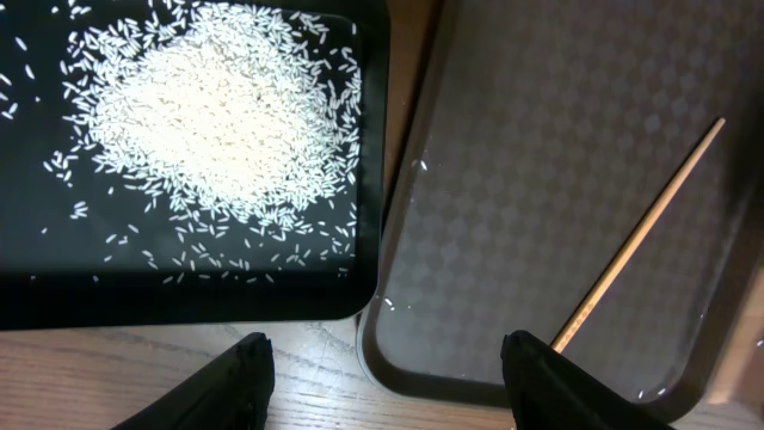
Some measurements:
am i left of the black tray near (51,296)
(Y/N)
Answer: N
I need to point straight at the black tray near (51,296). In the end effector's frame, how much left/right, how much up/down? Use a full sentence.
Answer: It's 19.4 cm to the left and 6.9 cm down in the gripper's frame.
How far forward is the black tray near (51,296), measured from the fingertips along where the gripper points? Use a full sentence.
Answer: Along the gripper's pointing direction, the black tray near (51,296) lies ahead of the fingertips by 10.9 cm.
